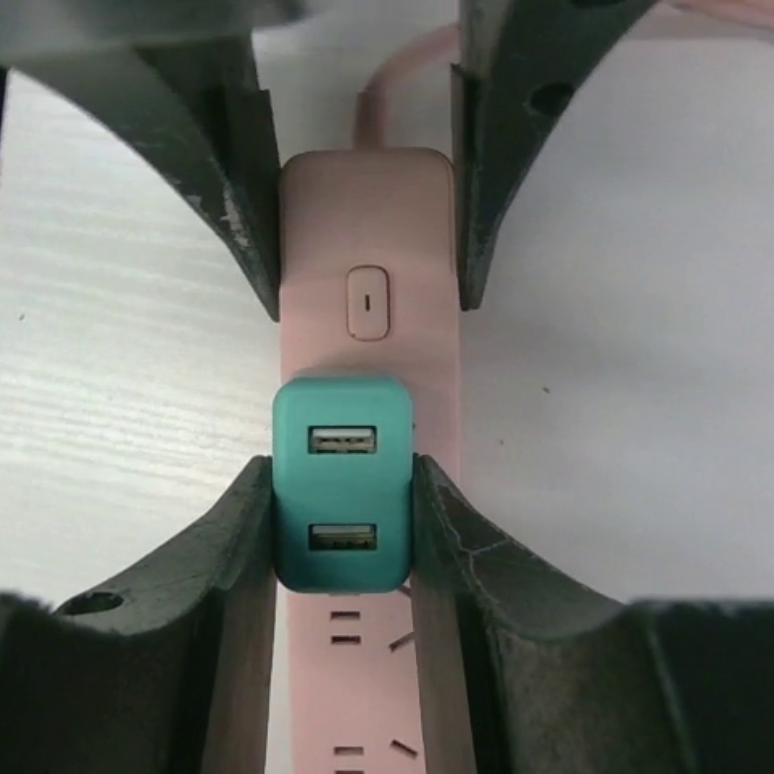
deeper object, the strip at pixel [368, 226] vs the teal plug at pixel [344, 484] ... The strip
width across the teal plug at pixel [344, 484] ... 2.5 centimetres
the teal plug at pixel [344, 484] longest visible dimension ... 3.9 centimetres
